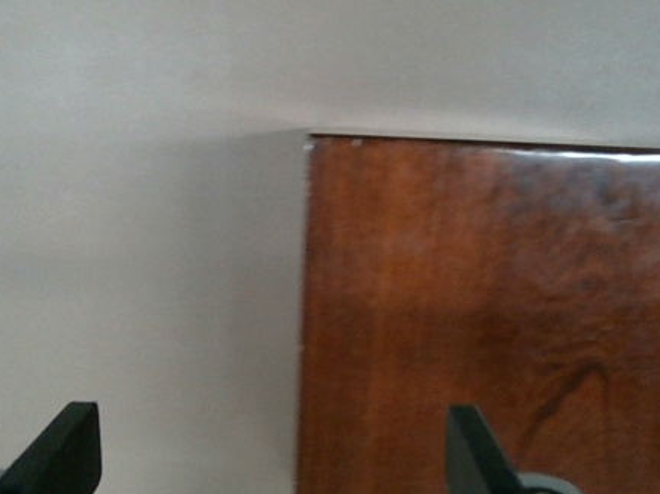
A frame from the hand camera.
measured depth of the surface at 553,182 (m) = 0.302
distance to the surface at 281,320 minus distance to the surface at 609,340 (m) = 0.217
the surface at 421,434 range from camera (m) = 0.330
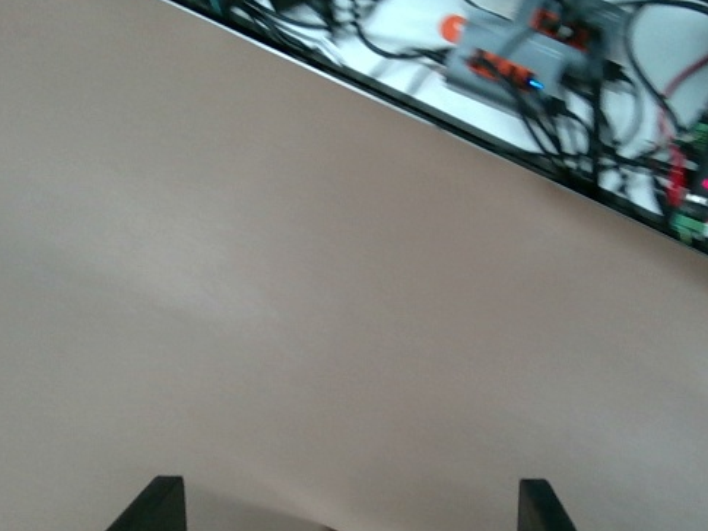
measured depth of the surface at 542,498 (m) = 0.131
the surface at 589,398 range from camera (m) = 0.469
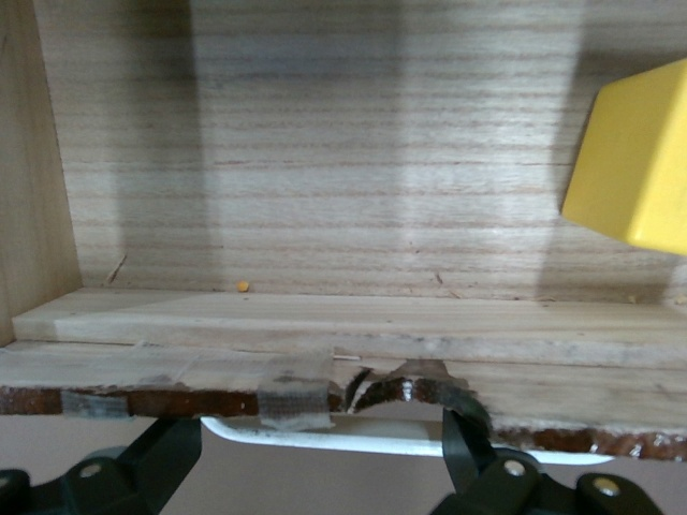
measured depth of the surface at 242,407 (m) = 0.124
the surface at 636,230 range from camera (m) = 0.113
